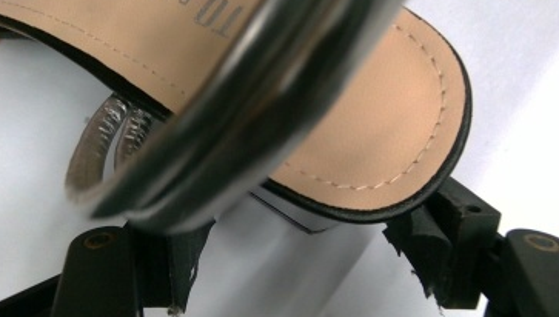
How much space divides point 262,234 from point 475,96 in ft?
0.33

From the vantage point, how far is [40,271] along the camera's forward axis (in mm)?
110

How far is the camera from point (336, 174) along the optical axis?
7.4 cm

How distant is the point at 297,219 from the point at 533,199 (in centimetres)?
8.9

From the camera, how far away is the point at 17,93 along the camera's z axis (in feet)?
0.40

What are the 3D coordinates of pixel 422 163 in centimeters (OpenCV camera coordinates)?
(3.1, 0.1, 7.3)

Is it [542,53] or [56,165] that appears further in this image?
[542,53]

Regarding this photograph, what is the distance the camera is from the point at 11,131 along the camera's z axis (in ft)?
0.39

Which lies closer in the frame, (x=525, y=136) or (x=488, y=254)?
(x=488, y=254)

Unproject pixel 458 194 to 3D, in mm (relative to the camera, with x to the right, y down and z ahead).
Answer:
(41, 8, 77)

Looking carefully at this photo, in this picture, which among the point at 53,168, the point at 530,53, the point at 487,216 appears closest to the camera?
the point at 487,216

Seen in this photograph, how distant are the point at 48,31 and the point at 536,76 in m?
0.17

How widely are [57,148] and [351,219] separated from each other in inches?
4.27

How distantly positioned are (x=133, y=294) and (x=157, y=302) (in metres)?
0.02

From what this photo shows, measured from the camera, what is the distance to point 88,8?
0.09 metres

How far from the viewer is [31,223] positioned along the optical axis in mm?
113

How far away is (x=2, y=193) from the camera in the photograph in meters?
0.11

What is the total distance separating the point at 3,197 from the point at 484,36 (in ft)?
0.64

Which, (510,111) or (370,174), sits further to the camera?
(510,111)

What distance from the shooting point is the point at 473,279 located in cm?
7.3

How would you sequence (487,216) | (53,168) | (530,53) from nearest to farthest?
(487,216), (53,168), (530,53)

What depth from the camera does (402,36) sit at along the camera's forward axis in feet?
0.27

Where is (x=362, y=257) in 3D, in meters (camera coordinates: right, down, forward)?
(0.029, 0.035, 0.118)
